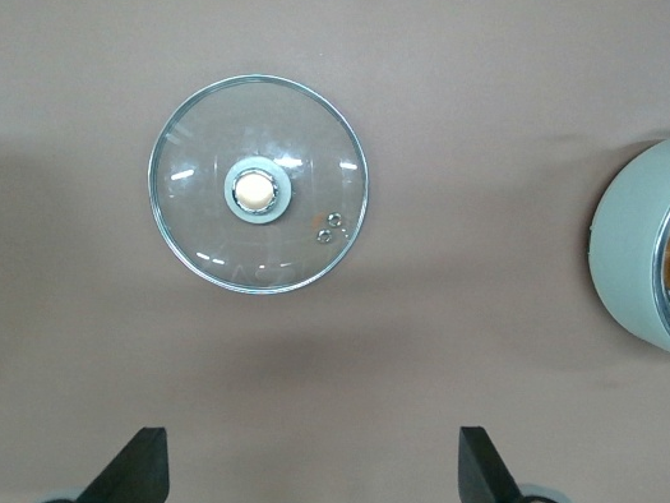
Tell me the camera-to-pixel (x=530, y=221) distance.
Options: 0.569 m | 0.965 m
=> 0.569 m
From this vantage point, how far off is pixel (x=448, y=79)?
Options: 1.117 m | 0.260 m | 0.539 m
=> 0.539 m
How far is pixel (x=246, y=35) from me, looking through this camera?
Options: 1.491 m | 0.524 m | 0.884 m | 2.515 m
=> 0.524 m
